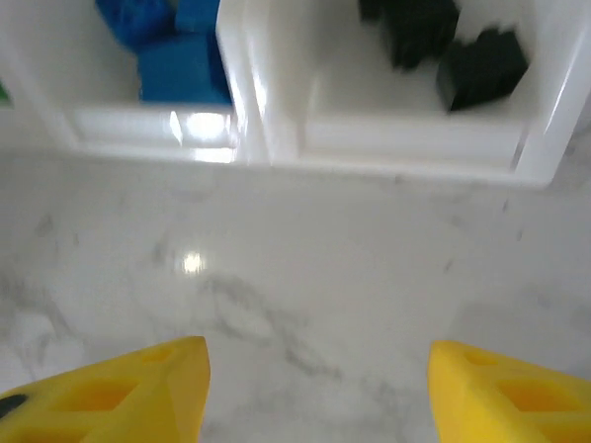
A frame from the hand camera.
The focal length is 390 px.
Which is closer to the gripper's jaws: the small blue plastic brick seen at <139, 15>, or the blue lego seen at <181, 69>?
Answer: The blue lego
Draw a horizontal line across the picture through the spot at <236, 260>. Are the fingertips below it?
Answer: Yes
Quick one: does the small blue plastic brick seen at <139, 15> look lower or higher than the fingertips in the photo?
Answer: Higher
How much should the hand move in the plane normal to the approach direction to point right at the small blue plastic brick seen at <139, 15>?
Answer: 9.2 cm to the left / 7.9 cm up
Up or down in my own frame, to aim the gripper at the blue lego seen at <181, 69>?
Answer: Up
